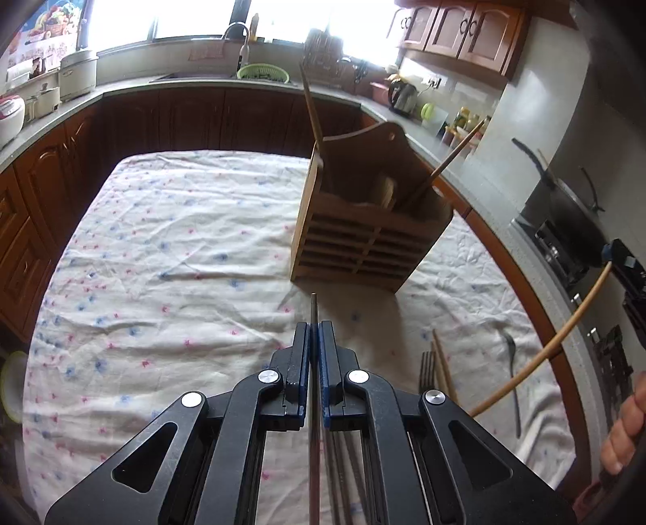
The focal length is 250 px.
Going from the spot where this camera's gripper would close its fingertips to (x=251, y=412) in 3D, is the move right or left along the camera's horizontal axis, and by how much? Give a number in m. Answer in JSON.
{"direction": "left", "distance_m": 0.017}

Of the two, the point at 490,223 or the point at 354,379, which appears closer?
the point at 354,379

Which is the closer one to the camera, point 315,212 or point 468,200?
point 315,212

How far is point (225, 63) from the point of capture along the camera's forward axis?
117.5 centimetres

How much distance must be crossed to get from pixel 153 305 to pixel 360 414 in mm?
230

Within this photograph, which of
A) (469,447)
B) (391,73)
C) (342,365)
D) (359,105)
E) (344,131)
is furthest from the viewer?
(391,73)

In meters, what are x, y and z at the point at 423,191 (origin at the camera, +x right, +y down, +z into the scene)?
(0.132, -0.086, 0.261)

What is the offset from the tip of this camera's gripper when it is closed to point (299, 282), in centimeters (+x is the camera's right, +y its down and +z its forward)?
(-1.3, -1.5, 15.4)

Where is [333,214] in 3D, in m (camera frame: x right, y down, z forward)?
(0.020, -0.045, 0.219)

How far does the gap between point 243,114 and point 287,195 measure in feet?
3.239

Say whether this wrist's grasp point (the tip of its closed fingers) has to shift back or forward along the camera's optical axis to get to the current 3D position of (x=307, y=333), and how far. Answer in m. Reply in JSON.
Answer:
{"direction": "back", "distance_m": 0.018}

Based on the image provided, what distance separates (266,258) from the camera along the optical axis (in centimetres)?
29.7

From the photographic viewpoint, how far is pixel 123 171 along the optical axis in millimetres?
353

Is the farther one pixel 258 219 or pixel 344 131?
pixel 344 131

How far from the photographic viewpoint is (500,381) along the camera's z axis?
0.246 m

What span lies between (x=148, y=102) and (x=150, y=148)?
10.85 inches

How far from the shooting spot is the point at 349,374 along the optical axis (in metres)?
0.080

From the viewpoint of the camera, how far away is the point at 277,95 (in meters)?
1.030

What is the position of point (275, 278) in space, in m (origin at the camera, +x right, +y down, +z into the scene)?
(-0.040, 0.016, 0.279)

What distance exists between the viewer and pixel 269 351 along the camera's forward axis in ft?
0.722

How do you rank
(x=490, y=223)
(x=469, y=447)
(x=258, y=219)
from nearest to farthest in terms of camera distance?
(x=469, y=447) → (x=258, y=219) → (x=490, y=223)

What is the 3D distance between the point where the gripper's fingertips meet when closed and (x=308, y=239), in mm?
126

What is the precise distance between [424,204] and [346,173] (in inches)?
3.86

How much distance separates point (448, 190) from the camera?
65.9cm

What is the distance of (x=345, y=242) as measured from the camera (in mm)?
247

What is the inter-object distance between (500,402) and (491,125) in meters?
1.033

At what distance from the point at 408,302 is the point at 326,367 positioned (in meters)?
0.253
